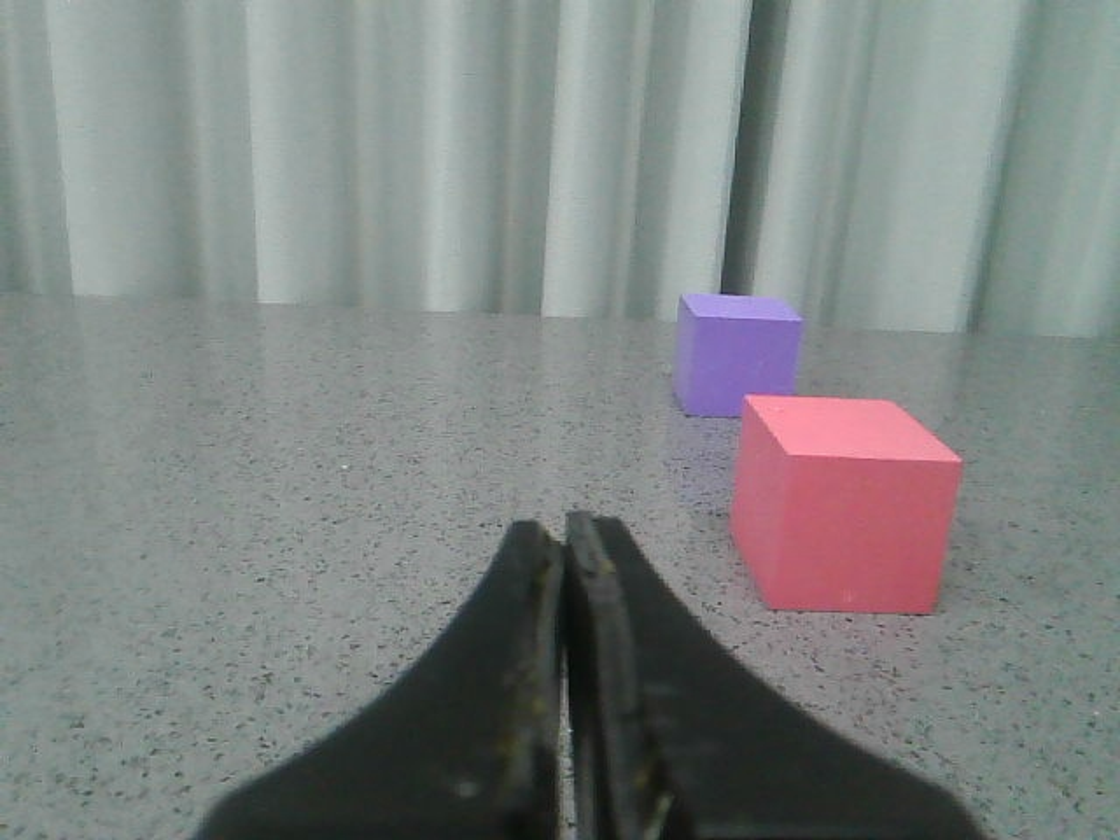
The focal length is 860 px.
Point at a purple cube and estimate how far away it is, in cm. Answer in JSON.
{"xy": [737, 342], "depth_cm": 47.8}
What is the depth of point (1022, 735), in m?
0.254
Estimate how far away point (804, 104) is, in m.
0.642
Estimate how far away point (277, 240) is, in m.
0.668
